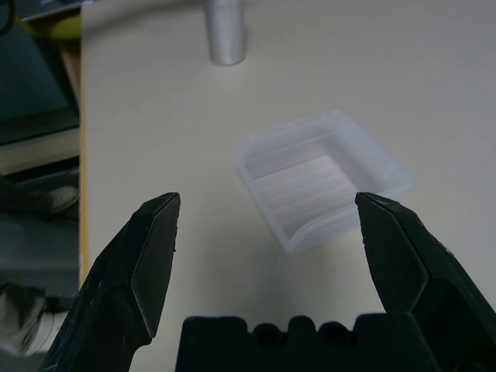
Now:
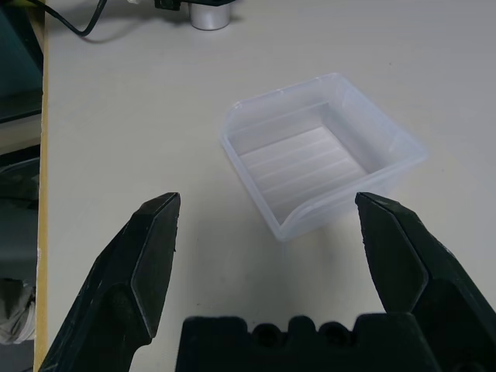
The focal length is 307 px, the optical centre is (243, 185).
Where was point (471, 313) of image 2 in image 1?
on the gripper
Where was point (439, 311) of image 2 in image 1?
on the gripper
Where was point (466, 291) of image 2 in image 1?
on the gripper
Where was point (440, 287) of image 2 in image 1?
on the gripper
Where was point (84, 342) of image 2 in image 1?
on the gripper
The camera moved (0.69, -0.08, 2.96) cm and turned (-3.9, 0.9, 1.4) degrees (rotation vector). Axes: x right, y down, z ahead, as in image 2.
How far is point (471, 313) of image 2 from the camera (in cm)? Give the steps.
In image 1: it moves with the camera, so can't triangulate
Depth by eye: about 6.7 cm
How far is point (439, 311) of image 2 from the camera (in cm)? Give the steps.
In image 1: it moves with the camera, so can't triangulate
Depth by eye: about 7.6 cm
